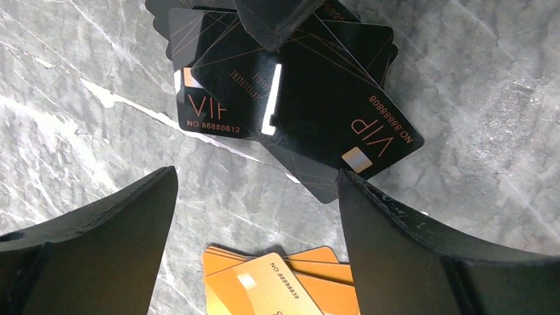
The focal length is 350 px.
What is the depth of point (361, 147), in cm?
13.8
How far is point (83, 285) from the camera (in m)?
0.076
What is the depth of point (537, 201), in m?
0.133
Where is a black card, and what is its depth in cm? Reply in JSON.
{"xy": [315, 109], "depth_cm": 13.7}
